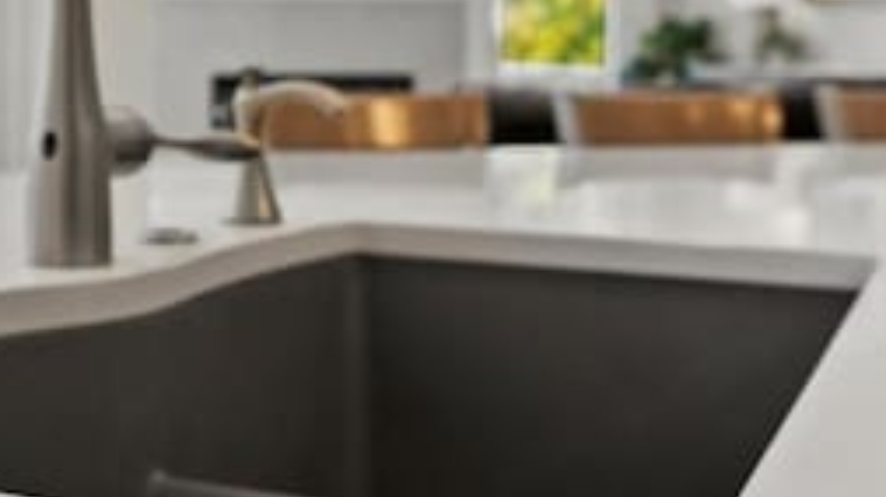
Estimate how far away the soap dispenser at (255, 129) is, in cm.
120.9
